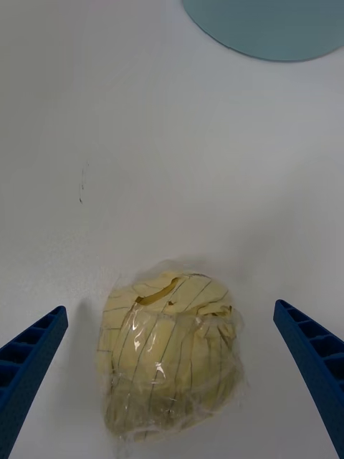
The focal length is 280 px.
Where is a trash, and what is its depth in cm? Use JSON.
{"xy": [168, 351], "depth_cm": 9.5}
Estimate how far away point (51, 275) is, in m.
0.157
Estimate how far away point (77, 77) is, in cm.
18.4
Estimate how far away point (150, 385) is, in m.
0.094
